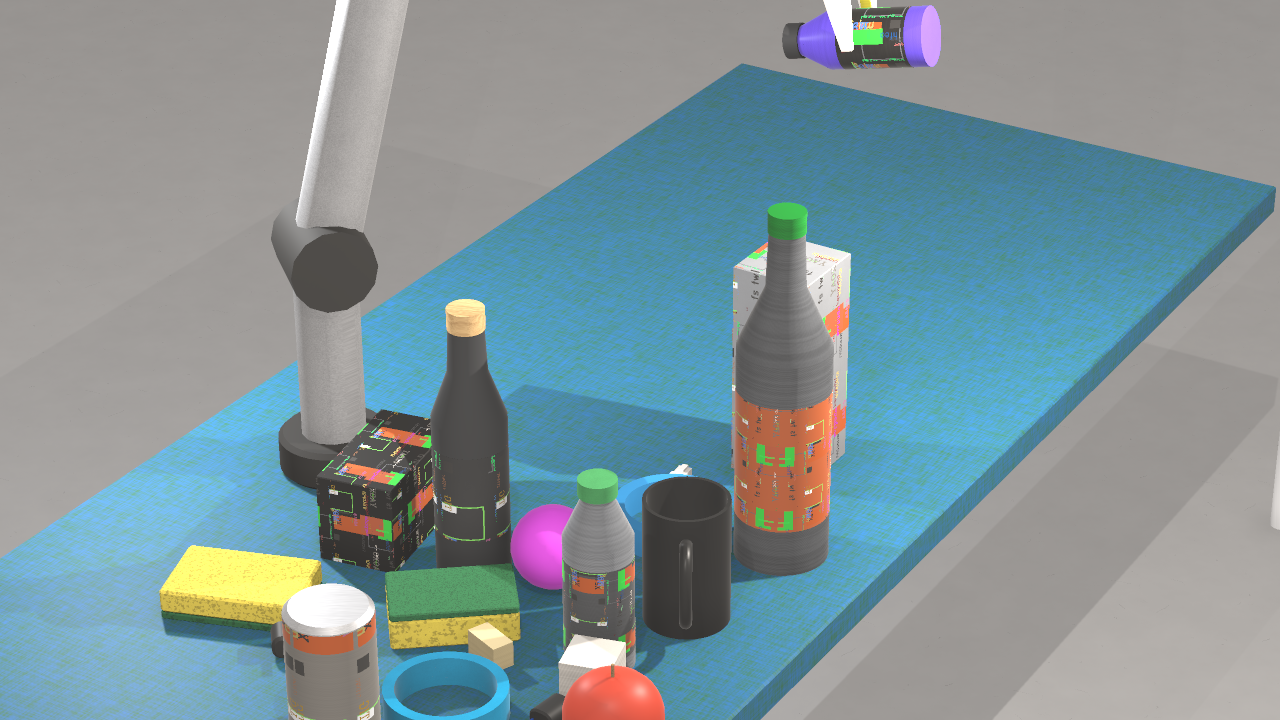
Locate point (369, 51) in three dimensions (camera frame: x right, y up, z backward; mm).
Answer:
(-211, 240, -2447)

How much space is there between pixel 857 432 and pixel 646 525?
363mm

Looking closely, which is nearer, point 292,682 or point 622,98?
point 292,682

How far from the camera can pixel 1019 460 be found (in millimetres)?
2690

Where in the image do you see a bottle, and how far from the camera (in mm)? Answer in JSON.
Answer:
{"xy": [599, 565], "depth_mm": 2304}

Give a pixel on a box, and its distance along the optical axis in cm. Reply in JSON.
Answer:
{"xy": [378, 494], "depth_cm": 245.5}

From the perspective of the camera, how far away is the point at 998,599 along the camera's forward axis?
3.763 m

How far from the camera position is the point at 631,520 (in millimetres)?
2510

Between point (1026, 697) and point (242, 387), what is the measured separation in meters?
1.228

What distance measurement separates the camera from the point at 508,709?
2.303 metres

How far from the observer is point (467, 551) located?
2454 mm

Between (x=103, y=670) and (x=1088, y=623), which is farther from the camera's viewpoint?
(x=1088, y=623)

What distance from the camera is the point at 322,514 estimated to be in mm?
2485

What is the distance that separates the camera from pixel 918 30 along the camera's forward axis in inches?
100.79

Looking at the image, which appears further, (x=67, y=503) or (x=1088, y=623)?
(x=67, y=503)

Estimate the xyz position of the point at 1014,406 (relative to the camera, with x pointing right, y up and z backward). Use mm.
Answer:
(325, -40, -2722)

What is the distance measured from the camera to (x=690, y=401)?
8.965 ft

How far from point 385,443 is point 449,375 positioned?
0.138m

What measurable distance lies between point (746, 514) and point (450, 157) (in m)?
2.492
